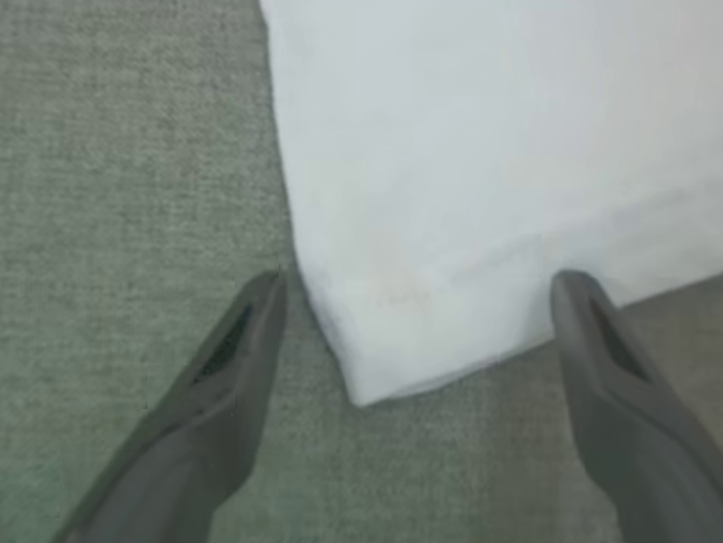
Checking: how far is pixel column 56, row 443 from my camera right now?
9.9 cm
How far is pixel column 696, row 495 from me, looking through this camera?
6.8 cm
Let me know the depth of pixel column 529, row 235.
11.6 cm
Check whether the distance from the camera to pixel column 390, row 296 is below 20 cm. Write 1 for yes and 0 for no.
1
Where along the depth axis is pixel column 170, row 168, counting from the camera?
11.0 cm
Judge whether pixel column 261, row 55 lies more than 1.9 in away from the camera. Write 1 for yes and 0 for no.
1
